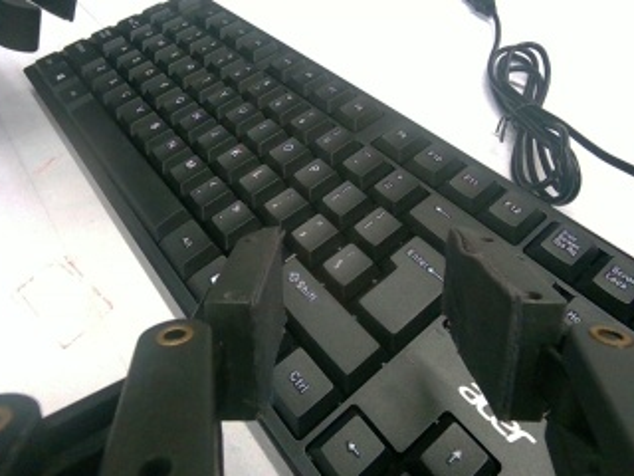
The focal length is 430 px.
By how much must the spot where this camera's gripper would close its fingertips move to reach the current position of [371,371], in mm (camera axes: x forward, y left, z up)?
(21, -6, -35)

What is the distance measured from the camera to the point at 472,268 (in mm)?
83

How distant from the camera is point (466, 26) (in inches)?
10.96

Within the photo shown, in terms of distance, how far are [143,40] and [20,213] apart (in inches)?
5.03

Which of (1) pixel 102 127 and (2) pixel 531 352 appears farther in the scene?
(1) pixel 102 127

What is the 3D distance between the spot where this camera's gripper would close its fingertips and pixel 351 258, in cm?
4.0

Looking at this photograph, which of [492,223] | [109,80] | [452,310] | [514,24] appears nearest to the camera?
[452,310]

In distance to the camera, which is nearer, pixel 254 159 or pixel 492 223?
pixel 492 223

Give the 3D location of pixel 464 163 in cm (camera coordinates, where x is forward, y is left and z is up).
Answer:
(17.3, -6.0, 3.0)

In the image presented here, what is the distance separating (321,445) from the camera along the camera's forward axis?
11.9 centimetres

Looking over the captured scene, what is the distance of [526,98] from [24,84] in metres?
0.31

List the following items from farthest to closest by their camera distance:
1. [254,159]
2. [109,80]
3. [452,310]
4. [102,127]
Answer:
1. [109,80]
2. [102,127]
3. [254,159]
4. [452,310]

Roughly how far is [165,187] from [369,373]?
11.7 cm

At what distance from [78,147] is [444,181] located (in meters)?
0.18

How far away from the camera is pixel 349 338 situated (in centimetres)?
13.6

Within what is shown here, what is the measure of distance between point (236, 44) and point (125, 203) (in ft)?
0.40

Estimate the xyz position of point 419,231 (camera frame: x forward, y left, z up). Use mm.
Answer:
(158, -38, 3)

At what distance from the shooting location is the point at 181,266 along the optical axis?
0.16m

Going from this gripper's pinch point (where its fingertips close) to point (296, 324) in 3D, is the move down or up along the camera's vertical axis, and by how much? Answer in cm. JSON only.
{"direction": "down", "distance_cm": 2.2}

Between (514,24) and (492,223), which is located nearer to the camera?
(492,223)

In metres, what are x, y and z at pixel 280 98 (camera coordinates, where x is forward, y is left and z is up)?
(0.212, 0.018, 0.069)

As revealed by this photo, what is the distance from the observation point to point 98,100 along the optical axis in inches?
9.52

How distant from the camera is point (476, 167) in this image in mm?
171

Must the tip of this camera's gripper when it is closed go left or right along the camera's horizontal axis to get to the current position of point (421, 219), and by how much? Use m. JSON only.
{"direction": "right", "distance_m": 0.027}

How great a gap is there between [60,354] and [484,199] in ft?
0.57

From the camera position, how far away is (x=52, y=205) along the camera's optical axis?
216 millimetres

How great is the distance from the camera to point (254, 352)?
76 millimetres
